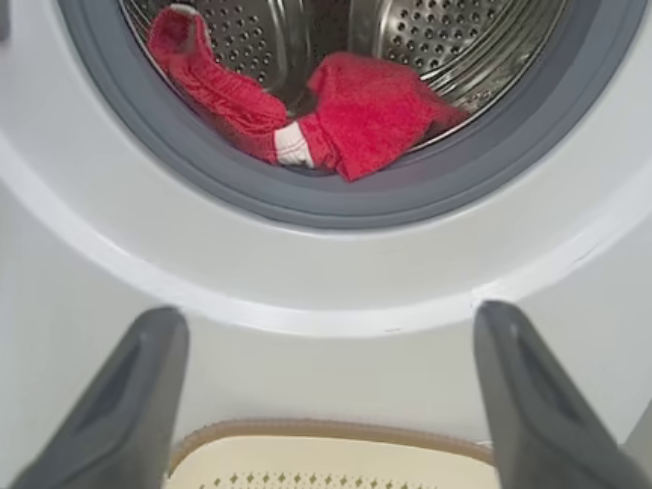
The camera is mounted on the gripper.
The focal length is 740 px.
Can you tell me which is farther away, point (314, 209) or point (279, 73)? Answer in a sentence. Point (279, 73) is the more distant one.
In terms of distance from the camera, does point (566, 470) exceed point (527, 130)? Return a boolean. false
Now find how far point (527, 130) is from point (267, 236). Use inches. Roughly is fine. Tell me briefly. About 7 inches.
Give the depth of point (218, 159) relative to the camera. Use inches. Roughly is fine. Answer in a sentence. The camera is 18 inches from point (218, 159).
Please estimate how far point (489, 130) lies from point (279, 73). Use inches. Roughly is fine. Answer in a sentence. My estimate is 15 inches.
Give me the direct distance from point (314, 209) to point (218, 159). Use inches. Roughly is fine. Tell me briefly. 3 inches or so.
